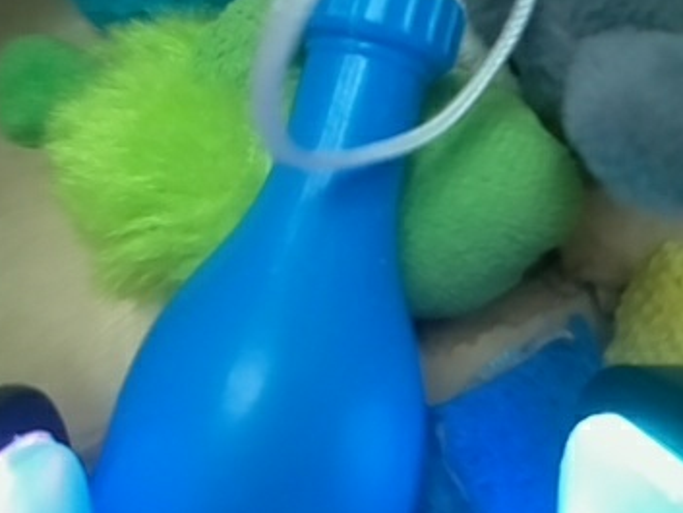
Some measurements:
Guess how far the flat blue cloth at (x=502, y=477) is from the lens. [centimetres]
7.4 centimetres
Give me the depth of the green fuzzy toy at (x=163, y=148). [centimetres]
7.2 centimetres
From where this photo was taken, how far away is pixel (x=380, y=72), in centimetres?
6.6 centimetres
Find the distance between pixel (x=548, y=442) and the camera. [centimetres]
7.6 centimetres
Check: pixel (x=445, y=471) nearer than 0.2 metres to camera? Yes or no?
yes
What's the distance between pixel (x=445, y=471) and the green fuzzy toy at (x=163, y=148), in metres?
0.048 metres
